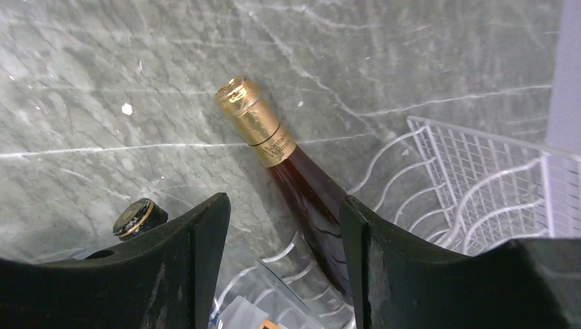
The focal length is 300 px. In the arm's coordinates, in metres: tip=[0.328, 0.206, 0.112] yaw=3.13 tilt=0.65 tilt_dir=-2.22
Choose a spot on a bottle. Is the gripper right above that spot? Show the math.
Bottle: at (313, 195)
Where the gripper would land: (234, 143)
Gap right in the picture ~ 0.046 m
Gap up in the picture ~ -0.033 m
Picture right, in the arm's axes = (cos(yaw), sin(yaw)) = (cos(3.13), sin(3.13)) = (-1.000, 0.012)
Picture up, in the arm's axes = (-sin(yaw), cos(yaw)) = (-0.012, -1.000)
Move = gap right * picture right + gap up * picture up = 0.046 * (-1.000, 0.012) + (-0.033) * (-0.012, -1.000) = (-0.046, 0.034) m
Goal = tip + move = (0.328, 0.206) + (-0.046, 0.034) = (0.282, 0.240) m
Length of the move = sqrt((-0.046)**2 + 0.034**2) = 0.057 m
Lined up (within 0.02 m)? 0.057 >= 0.02, so no
